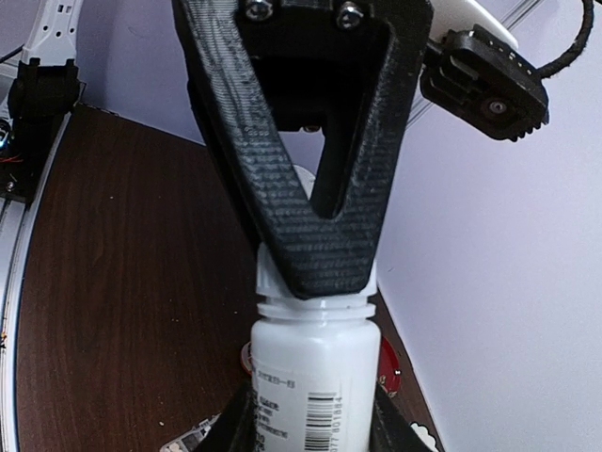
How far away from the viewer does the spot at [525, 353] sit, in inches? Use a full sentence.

The spot at [525, 353] sits 19.6 in from the camera.

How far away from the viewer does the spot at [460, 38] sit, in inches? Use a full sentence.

The spot at [460, 38] sits 3.6 in from the camera.

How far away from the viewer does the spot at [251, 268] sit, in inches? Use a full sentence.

The spot at [251, 268] sits 20.2 in from the camera.

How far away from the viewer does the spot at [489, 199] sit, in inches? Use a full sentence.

The spot at [489, 199] sits 24.7 in from the camera.

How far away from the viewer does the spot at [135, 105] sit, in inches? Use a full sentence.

The spot at [135, 105] sits 21.9 in from the camera.

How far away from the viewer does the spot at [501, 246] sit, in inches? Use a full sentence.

The spot at [501, 246] sits 23.1 in from the camera.

